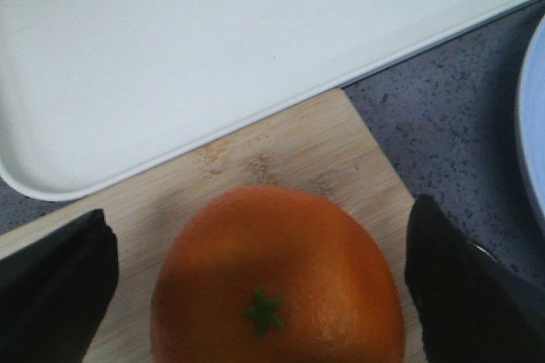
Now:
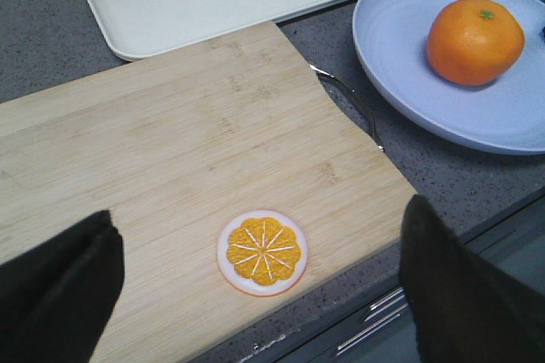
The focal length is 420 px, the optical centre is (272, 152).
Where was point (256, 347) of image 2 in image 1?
out of view
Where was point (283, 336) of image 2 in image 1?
out of view
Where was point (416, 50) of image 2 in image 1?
out of view
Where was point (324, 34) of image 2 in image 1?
[443, 107]
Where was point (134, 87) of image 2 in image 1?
hidden
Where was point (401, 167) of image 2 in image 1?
out of view
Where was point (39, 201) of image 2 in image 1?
out of view
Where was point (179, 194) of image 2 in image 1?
out of view
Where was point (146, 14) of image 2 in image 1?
[88, 57]
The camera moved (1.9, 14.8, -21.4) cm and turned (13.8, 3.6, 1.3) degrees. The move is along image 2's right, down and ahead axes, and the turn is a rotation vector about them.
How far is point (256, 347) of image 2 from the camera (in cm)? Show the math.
In image 1: out of view, so can't triangulate
Depth ≈ 24.8 cm
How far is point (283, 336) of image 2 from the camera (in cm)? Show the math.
In image 1: out of view, so can't triangulate
Depth ≈ 25.2 cm
